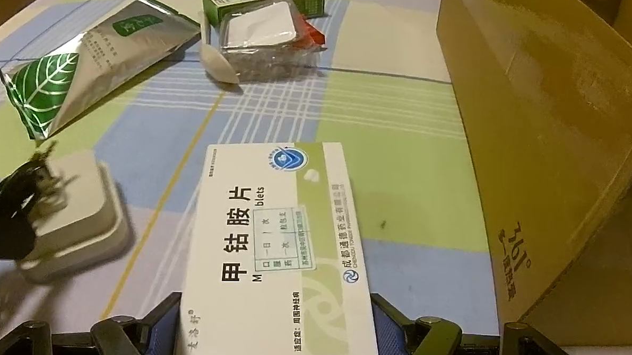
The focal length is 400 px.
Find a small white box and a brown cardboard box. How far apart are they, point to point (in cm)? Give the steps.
Small white box: pixel (275, 294), depth ≈ 12.9 cm
Brown cardboard box: pixel (575, 74), depth ≈ 10.3 cm
Gap in the image plane ≈ 12.8 cm
Depth gap = 12.9 − 10.3 = 2.6 cm
Distance = √(gap in the image plane² + depth gap²) = √(12.8² + 2.6²) = 13.1 cm
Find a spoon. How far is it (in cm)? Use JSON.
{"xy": [218, 68], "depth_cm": 28.2}
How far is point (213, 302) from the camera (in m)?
0.128
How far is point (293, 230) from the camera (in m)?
0.148
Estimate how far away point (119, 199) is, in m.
0.215
